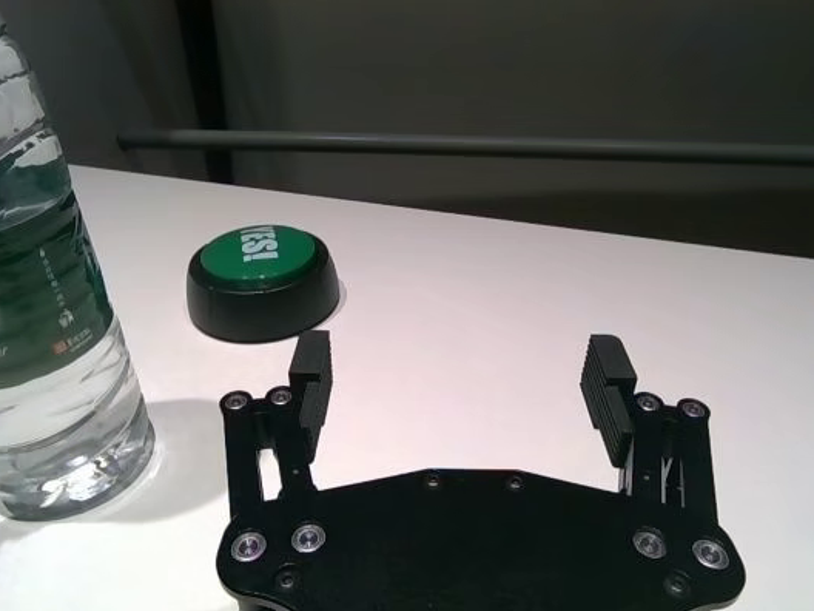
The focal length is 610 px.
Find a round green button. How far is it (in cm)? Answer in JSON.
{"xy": [262, 283], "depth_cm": 31.7}
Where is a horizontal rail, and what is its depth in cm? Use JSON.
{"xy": [538, 150], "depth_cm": 73.9}
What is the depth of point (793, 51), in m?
0.830
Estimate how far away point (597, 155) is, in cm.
73.8
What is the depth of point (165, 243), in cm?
42.5
